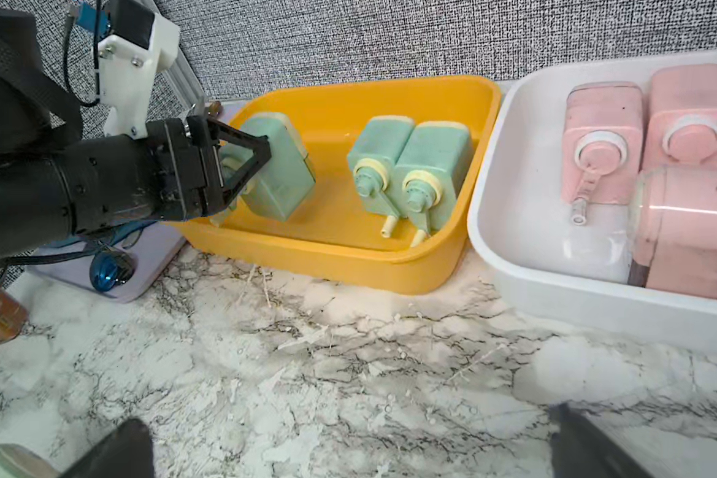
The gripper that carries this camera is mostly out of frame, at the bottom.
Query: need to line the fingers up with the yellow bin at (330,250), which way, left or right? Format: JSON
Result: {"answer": "left"}
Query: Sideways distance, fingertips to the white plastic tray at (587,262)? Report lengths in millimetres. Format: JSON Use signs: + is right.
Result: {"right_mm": 191}
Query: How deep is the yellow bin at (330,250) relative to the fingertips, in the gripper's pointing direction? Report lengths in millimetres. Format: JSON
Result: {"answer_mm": 229}
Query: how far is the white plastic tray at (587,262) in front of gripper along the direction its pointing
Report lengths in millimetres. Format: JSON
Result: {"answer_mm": 220}
